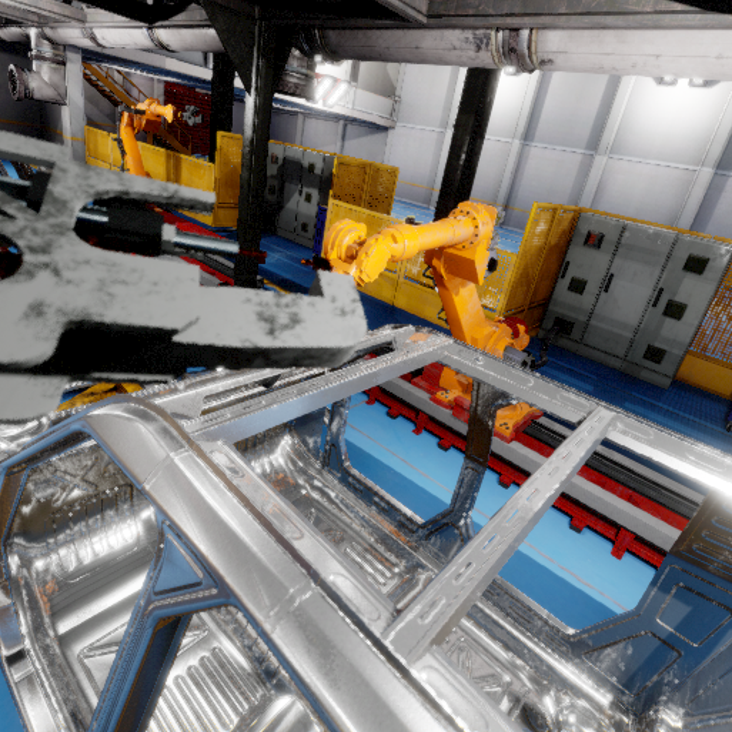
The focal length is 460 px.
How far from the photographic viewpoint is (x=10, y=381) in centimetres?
36

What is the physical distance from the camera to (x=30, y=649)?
1.90 meters

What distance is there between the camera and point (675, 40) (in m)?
2.36

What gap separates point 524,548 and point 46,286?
12.3 ft

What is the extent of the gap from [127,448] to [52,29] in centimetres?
983

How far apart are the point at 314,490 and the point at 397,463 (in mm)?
1217

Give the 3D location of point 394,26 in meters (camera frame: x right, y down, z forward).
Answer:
(0.22, -2.56, 3.29)

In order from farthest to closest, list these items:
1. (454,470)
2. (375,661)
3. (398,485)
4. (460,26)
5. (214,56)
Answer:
(214,56) → (454,470) → (398,485) → (460,26) → (375,661)

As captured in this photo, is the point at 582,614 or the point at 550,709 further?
the point at 582,614

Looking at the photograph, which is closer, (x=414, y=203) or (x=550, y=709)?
(x=550, y=709)

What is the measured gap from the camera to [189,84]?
2271 centimetres

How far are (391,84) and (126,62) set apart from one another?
47.8 feet

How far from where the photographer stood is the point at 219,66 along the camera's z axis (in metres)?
11.4

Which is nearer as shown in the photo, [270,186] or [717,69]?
[717,69]

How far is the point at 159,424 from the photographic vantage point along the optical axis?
112cm

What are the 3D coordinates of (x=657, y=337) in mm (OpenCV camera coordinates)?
(4376, -441, 6782)

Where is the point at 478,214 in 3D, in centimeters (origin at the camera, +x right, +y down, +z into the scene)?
(67, -91, 266)

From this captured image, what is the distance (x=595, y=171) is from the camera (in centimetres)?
1951

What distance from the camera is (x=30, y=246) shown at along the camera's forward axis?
351 millimetres

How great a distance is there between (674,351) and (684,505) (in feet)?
12.2

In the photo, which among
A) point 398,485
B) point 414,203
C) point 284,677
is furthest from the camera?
point 414,203

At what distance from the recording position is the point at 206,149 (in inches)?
1203

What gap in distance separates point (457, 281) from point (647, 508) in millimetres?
2553
